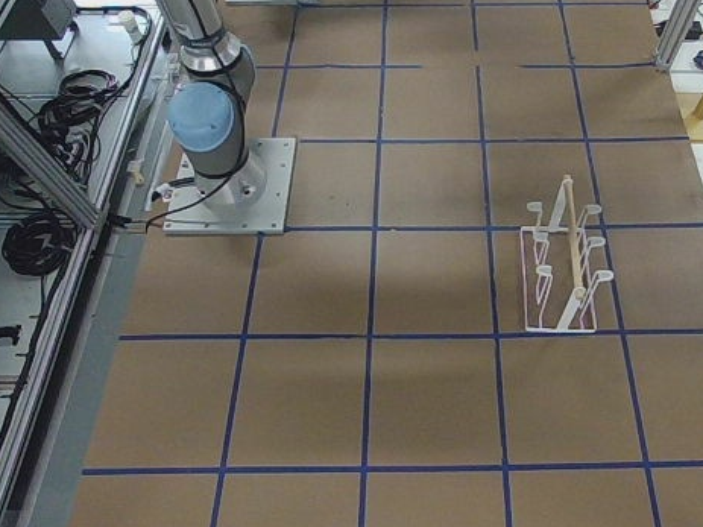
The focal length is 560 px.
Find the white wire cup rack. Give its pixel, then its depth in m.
(561, 280), 1.115 m
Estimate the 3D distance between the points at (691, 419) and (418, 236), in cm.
61.3
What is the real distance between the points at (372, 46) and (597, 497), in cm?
115.8
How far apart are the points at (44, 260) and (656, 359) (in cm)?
193.2
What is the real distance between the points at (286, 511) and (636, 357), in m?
0.669
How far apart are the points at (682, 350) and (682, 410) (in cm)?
11.5
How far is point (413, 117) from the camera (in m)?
1.334
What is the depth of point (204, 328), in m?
1.070
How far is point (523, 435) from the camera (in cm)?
97.1
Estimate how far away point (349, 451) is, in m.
0.958
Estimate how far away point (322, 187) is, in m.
1.233
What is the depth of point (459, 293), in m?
1.106
